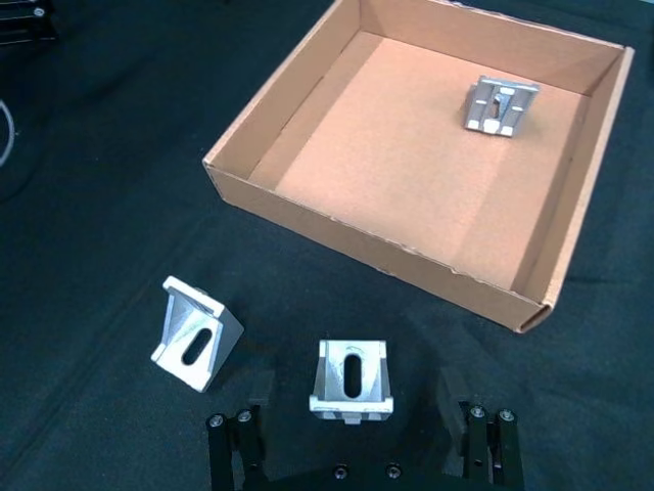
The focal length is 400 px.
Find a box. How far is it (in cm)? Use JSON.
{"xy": [409, 164], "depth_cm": 27.2}
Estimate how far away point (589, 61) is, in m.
0.276
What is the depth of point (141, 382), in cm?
21.6
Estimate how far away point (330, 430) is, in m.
0.201
